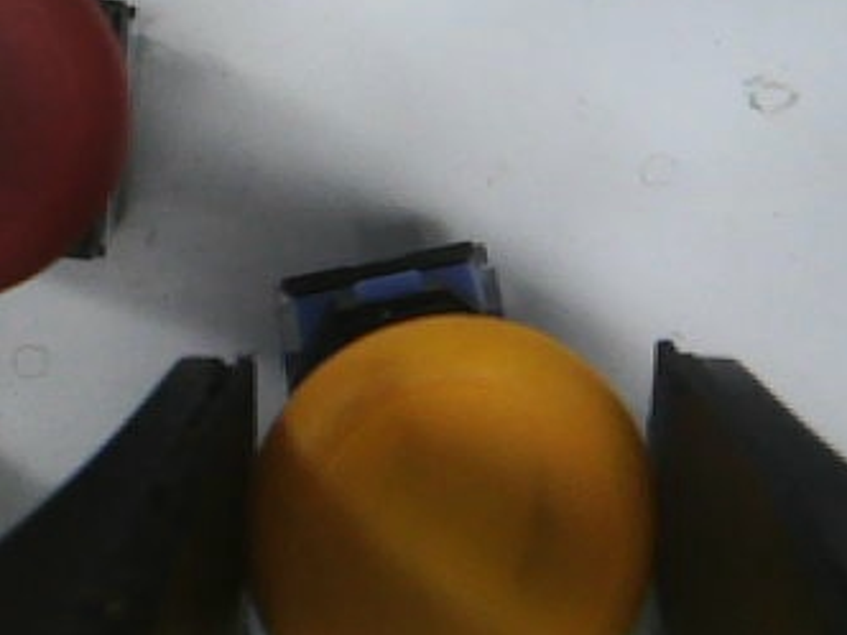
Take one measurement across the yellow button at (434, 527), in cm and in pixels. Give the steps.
Real span ≈ 3.7 cm
Edges: (253, 527), (651, 527)
Span in the image = 651 - 253 = 398 px
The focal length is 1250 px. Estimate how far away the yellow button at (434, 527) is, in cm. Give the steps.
Depth = focal length × real span / span in the image = 1250 × 3.7 / 398 = 11.6 cm
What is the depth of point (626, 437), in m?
0.119
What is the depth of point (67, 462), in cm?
19.3
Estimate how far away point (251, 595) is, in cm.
11.7
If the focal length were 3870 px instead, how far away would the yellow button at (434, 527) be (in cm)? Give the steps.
Depth = focal length × real span / span in the image = 3870 × 3.7 / 398 = 36.0 cm
